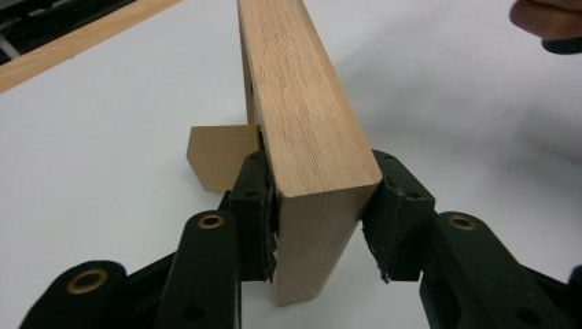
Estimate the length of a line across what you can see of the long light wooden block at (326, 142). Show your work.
Actual size ≈ 2.4 cm
Endpoints: (267, 151), (364, 137)
Size in pixels = √((364 - 267)² + (151 - 137)²) = 98 px
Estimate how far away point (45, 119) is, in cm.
26.4
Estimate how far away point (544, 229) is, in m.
0.18
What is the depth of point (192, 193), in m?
0.21
